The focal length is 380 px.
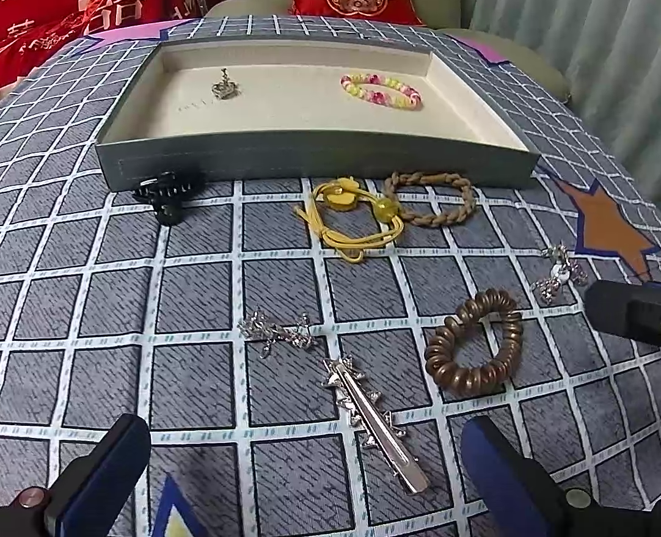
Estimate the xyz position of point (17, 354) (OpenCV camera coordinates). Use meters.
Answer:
(-0.145, 0.036, 0.127)

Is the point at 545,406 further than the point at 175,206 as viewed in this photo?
No

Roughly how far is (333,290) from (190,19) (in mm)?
576

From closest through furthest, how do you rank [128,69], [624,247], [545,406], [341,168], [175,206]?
1. [545,406]
2. [175,206]
3. [341,168]
4. [624,247]
5. [128,69]

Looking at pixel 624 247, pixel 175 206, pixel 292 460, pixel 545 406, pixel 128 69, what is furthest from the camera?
pixel 128 69

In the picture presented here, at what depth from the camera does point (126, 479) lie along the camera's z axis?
7.9cm

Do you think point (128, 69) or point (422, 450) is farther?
point (128, 69)

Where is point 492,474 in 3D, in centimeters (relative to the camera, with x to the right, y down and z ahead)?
(4.4, 5.2, 8.1)

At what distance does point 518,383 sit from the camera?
0.156 m

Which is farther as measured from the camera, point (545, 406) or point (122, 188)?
point (122, 188)

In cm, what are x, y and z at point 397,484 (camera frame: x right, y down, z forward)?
(2.6, 7.9, 12.1)

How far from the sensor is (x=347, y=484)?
0.393 ft

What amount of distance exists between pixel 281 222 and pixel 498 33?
55.28 inches

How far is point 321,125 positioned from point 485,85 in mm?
291

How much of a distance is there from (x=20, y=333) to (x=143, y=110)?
197mm

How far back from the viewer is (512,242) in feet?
0.718

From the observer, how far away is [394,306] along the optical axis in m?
0.173

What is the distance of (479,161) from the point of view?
23.2 cm

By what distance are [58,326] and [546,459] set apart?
0.761 ft

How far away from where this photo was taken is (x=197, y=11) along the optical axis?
2.617ft

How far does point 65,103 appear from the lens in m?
0.282

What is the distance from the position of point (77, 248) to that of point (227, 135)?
0.102m

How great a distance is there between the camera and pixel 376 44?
1.145 feet
